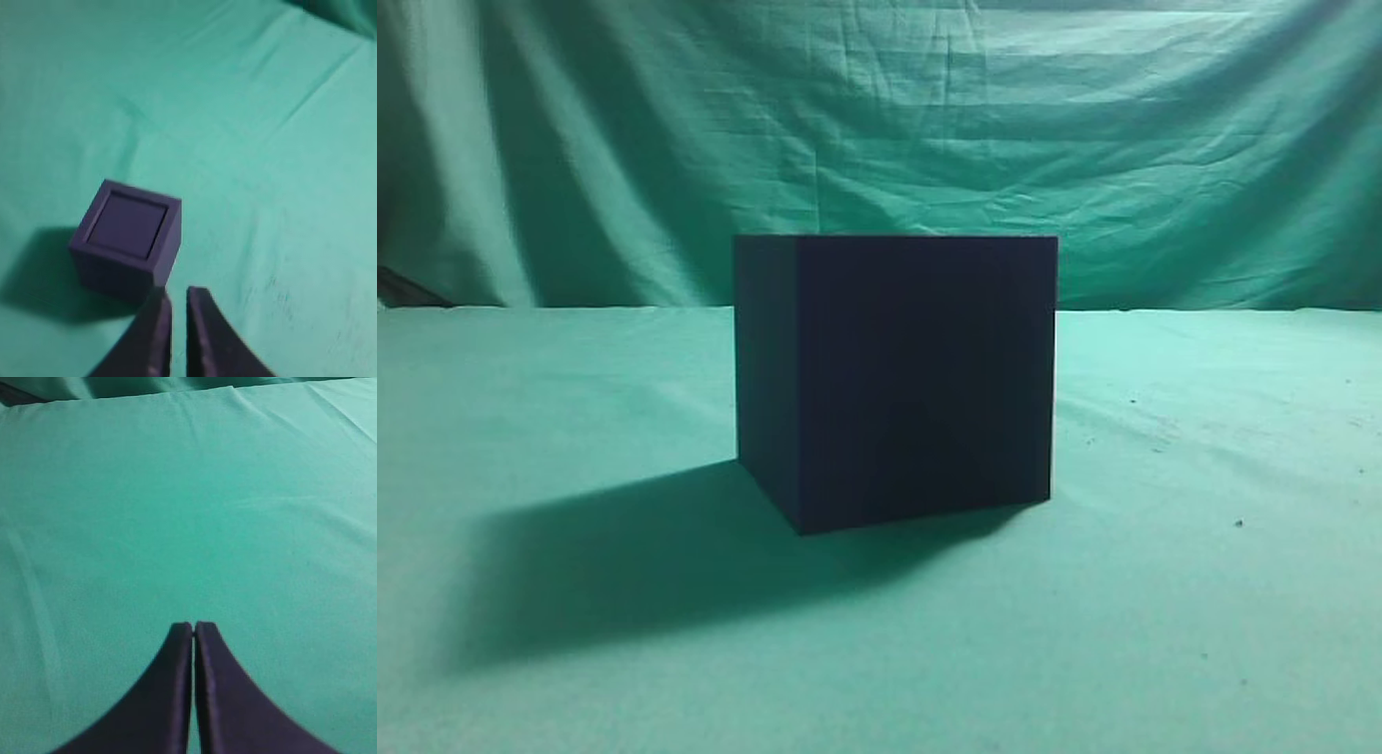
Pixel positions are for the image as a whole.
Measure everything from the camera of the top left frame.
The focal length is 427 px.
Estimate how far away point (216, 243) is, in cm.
46.6
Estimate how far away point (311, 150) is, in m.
0.547
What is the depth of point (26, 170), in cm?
52.6
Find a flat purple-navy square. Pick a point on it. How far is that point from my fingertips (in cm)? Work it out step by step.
Where the fingertips would meet: at (175, 283), depth ≈ 12.1 cm
Flat purple-navy square: at (125, 226), depth ≈ 38.4 cm
Ahead = object depth - fingertip depth = 38.4 - 12.1 = 26.3 cm
Right of the fingertips ≈ -4.6 cm
Down from the fingertips ≈ 0.4 cm
Distance = √(ahead² + right² + down²) = √(26.3² + (-4.6)² + 0.4²) = 26.7 cm
